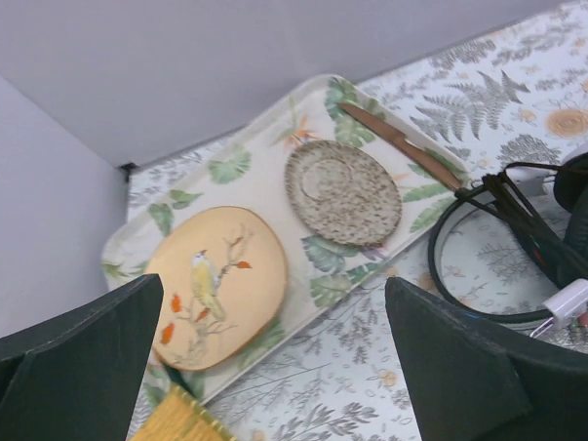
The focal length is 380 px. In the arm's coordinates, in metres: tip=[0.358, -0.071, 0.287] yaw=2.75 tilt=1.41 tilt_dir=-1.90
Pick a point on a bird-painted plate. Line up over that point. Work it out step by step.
Bird-painted plate: at (221, 265)
Where the gripper would land: (370, 386)
Error right in the image ≈ -0.165 m
Error up in the image ≈ 0.147 m
Image right, in the arm's axes = (cos(yaw), sin(yaw)) = (cos(2.75), sin(2.75)) = (-0.924, 0.382)
Image up, in the arm's axes = (-sin(yaw), cos(yaw)) = (-0.382, -0.924)
Move = error right × image right + error up × image up = -0.165 × (-0.924, 0.382) + 0.147 × (-0.382, -0.924) = (0.096, -0.199) m
Goal = tip + move = (0.358, -0.071) + (0.096, -0.199) = (0.454, -0.270) m
Distance to move = √(0.096² + (-0.199)²) = 0.221 m
Already lined up (within 0.02 m)? 0.221 ≥ 0.02, so no
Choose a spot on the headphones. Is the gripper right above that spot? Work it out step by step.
Headphones: at (567, 260)
Where the gripper would land: (370, 386)
Error right in the image ≈ 0.171 m
Error up in the image ≈ 0.074 m
Image right, in the arm's axes = (cos(yaw), sin(yaw)) = (cos(2.75), sin(2.75)) = (-0.924, 0.382)
Image up, in the arm's axes = (-sin(yaw), cos(yaw)) = (-0.382, -0.924)
Move = error right × image right + error up × image up = 0.171 × (-0.924, 0.382) + 0.074 × (-0.382, -0.924) = (-0.186, -0.003) m
Goal = tip + move = (0.358, -0.071) + (-0.186, -0.003) = (0.172, -0.074) m
Distance to move = √((-0.186)² + (-0.003)²) = 0.186 m
Lined up (within 0.02 m)? 0.186 ≥ 0.02, so no
